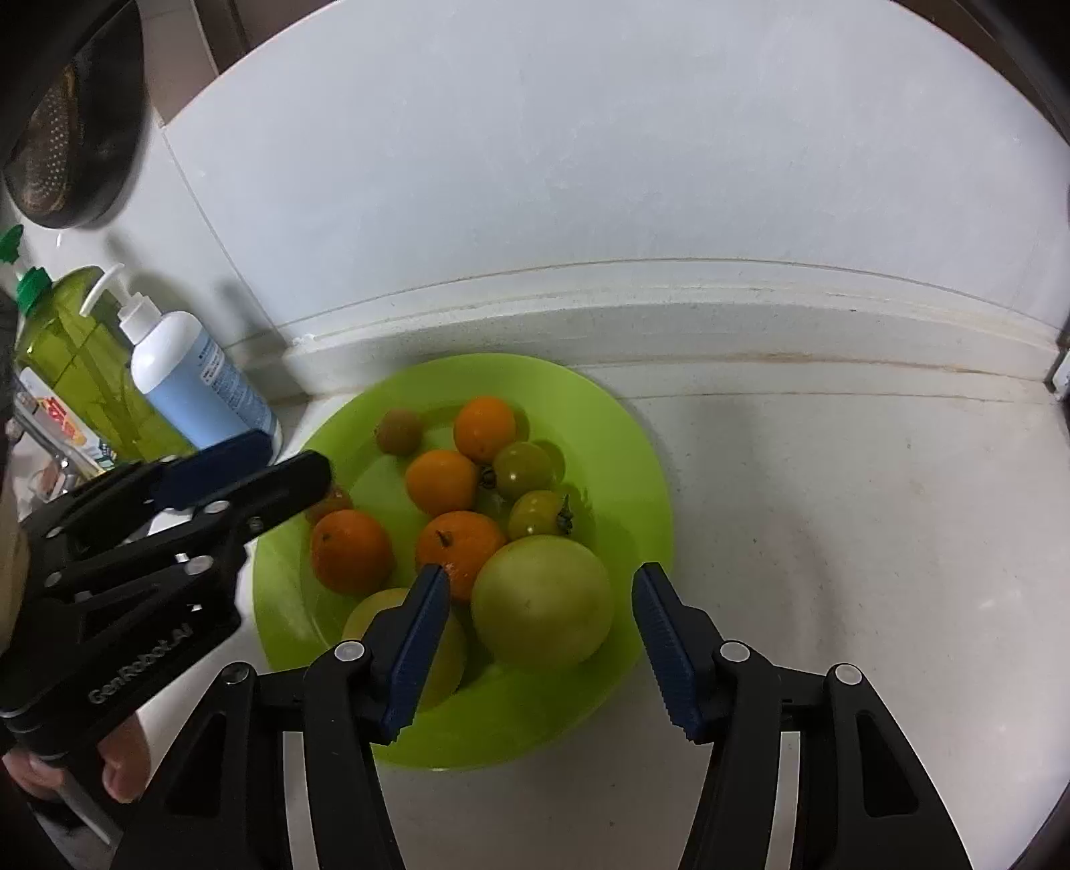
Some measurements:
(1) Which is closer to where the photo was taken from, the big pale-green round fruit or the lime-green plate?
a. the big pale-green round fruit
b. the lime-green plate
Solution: a
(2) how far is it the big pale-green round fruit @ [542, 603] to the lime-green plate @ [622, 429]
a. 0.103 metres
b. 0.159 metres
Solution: a
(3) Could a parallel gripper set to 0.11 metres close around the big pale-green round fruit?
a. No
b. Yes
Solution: b
